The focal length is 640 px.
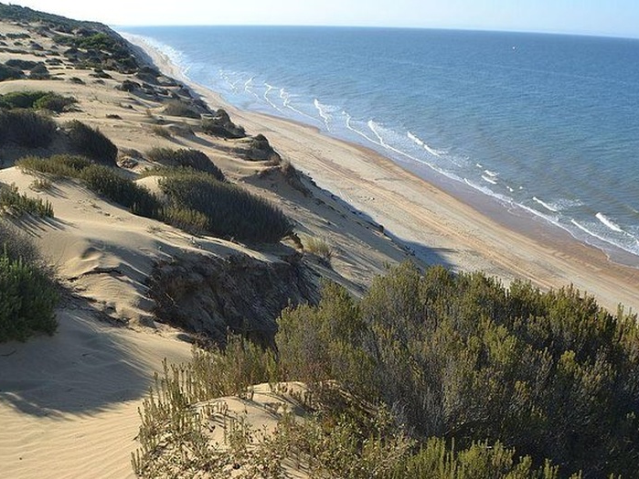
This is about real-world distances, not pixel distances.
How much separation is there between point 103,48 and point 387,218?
35636mm

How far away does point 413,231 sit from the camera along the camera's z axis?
24.0 m

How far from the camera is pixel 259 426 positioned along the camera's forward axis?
4752mm

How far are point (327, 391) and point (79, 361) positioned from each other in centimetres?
286

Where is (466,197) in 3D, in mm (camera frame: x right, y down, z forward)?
(6918, -1956, 29761)

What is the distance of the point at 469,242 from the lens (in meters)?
23.6

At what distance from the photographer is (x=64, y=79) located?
106 feet

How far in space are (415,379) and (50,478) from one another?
8.93ft

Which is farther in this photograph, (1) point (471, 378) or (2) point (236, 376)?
(2) point (236, 376)

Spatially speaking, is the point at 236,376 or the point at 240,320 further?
the point at 240,320

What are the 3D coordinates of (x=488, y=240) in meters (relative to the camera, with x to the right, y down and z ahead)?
(6.42, 0.05, 24.03)

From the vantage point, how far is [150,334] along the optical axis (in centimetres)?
747

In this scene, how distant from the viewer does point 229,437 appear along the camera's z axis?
4.25 metres

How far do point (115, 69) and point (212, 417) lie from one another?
3981cm

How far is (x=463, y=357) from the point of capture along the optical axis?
4.66 meters

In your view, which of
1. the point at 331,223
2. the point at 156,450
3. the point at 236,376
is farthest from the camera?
the point at 331,223

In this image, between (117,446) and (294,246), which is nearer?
(117,446)

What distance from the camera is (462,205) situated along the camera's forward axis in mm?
28455

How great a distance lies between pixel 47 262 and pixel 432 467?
619cm

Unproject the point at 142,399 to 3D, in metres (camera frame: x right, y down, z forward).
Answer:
(-1.64, 1.48, 5.88)

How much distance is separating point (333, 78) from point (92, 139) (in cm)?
5969

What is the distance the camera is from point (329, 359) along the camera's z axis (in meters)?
5.30

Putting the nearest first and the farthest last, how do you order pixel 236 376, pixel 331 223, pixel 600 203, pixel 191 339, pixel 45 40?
pixel 236 376 < pixel 191 339 < pixel 331 223 < pixel 600 203 < pixel 45 40
